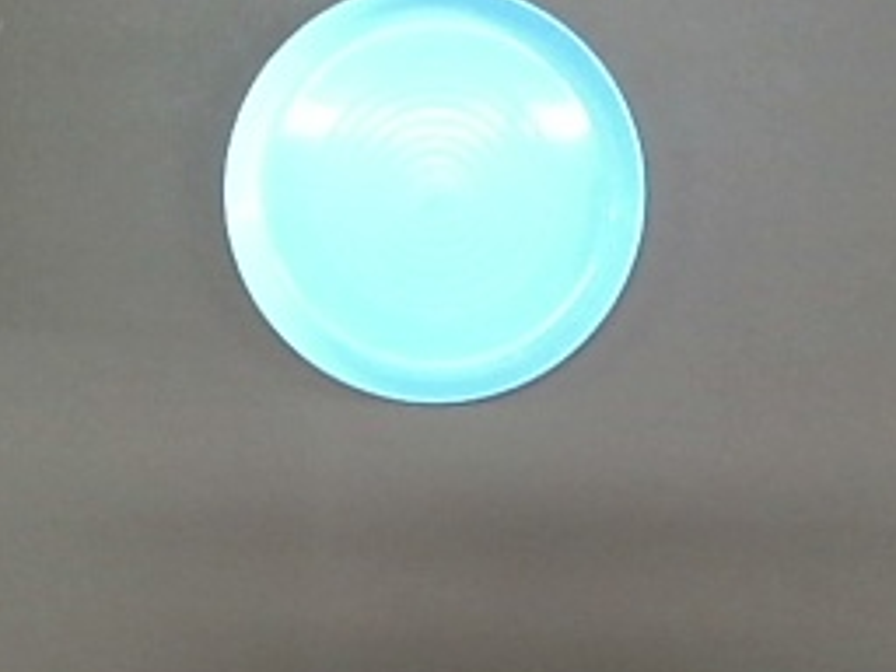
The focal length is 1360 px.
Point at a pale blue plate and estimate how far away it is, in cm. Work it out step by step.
Pixel: (435, 190)
Opposite edges: (225, 190), (642, 190)
Size in pixels = 642 - 225 = 417 px
True size ~ 18.5 cm
Distance = focal length * true size / size in pixels = 1360 * 18.5 / 417 = 60.3 cm
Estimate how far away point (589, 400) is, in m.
0.61
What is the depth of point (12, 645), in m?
0.62
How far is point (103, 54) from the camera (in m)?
0.61
